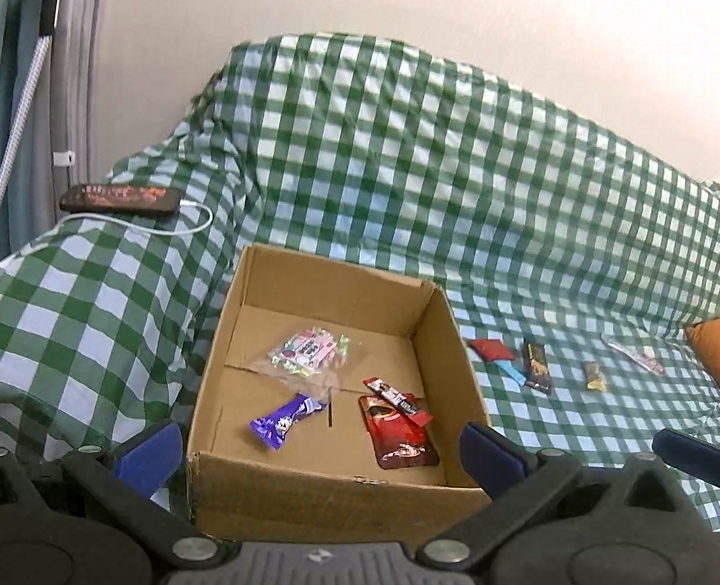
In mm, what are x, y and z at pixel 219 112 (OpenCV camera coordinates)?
(-257, -343, 727)

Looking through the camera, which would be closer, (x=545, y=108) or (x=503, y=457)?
(x=503, y=457)

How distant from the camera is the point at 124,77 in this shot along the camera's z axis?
2.821ft

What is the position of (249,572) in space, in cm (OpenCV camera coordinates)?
(-1.5, 4.0, 5.1)

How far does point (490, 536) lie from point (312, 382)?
0.455 meters

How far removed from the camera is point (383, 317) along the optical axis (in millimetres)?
628

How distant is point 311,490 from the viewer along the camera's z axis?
1.003 ft

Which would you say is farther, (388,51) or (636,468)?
(388,51)

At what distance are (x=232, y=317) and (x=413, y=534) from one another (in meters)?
0.328

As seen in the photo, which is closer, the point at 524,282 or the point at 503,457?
the point at 503,457

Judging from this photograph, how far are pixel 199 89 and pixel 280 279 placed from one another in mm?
624

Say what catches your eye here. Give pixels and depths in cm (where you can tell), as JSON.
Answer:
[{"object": "red pouch", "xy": [396, 434], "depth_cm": 47.3}, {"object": "silver stick", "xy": [635, 359], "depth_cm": 83.6}, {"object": "small red-black stick", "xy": [396, 397], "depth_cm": 51.7}, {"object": "dark bar", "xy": [537, 368], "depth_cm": 70.3}, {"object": "open cardboard box", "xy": [214, 373]}, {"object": "mop handle", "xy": [22, 110], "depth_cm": 53.4}]

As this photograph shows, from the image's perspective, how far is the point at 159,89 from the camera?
2.905 ft

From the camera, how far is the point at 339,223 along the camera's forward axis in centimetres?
84.1

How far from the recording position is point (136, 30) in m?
0.798

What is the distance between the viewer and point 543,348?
0.748 m

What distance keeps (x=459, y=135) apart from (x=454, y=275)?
287mm

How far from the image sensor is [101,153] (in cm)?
95.3
